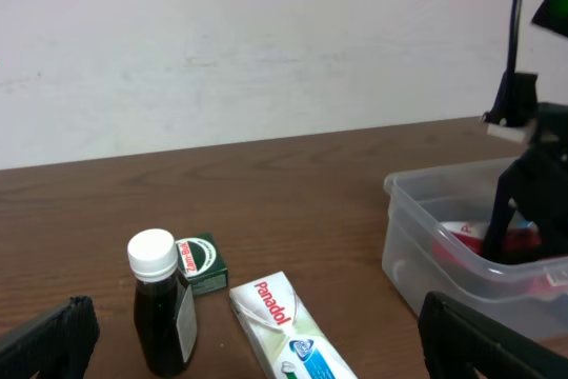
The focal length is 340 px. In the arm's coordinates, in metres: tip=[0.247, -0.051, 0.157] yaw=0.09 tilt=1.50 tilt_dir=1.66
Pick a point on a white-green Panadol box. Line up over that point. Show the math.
White-green Panadol box: at (295, 352)
Spot straight below the gripper: below the picture
Offset right in the picture ≈ 0.031 m
Offset up in the picture ≈ 0.082 m
Picture right, in the arm's axes = (cos(yaw), sin(yaw)) = (cos(0.09), sin(0.09)) = (0.996, 0.090)
Picture up, in the arm's axes = (-sin(yaw), cos(yaw)) = (-0.090, 0.996)
Move = offset right · picture right + offset up · picture up = 0.031 · (0.996, 0.090) + 0.082 · (-0.090, 0.996) = (0.023, 0.084) m
Goal = tip + move = (0.247, -0.051) + (0.023, 0.084) = (0.270, 0.033) m
Distance to move = √(0.023² + 0.084²) = 0.087 m
Lined up before the move (within 0.02 m)? 0.087 ≥ 0.02, so no
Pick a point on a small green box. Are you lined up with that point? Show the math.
Small green box: at (203, 268)
Spot straight below the gripper: below the picture
Offset right in the picture ≈ -0.042 m
Offset up in the picture ≈ 0.169 m
Picture right, in the arm's axes = (cos(yaw), sin(yaw)) = (cos(0.09), sin(0.09)) = (0.996, 0.090)
Picture up, in the arm's axes = (-sin(yaw), cos(yaw)) = (-0.090, 0.996)
Move = offset right · picture right + offset up · picture up = -0.042 · (0.996, 0.090) + 0.169 · (-0.090, 0.996) = (-0.057, 0.165) m
Goal = tip + move = (0.247, -0.051) + (-0.057, 0.165) = (0.190, 0.114) m
Distance to move = √((-0.057)² + 0.165²) = 0.175 m
Lined up (within 0.02 m)? 0.175 ≥ 0.02, so no
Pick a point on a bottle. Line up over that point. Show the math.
Bottle: at (164, 312)
Spot straight below the gripper: below the picture
Offset right in the picture ≈ -0.055 m
Offset up in the picture ≈ 0.085 m
Picture right, in the arm's axes = (cos(yaw), sin(yaw)) = (cos(0.09), sin(0.09)) = (0.996, 0.090)
Picture up, in the arm's axes = (-sin(yaw), cos(yaw)) = (-0.090, 0.996)
Move = offset right · picture right + offset up · picture up = -0.055 · (0.996, 0.090) + 0.085 · (-0.090, 0.996) = (-0.062, 0.080) m
Goal = tip + move = (0.247, -0.051) + (-0.062, 0.080) = (0.185, 0.029) m
Distance to move = √((-0.062)² + 0.080²) = 0.101 m
Lined up before the move (within 0.02 m)? 0.101 ≥ 0.02, so no
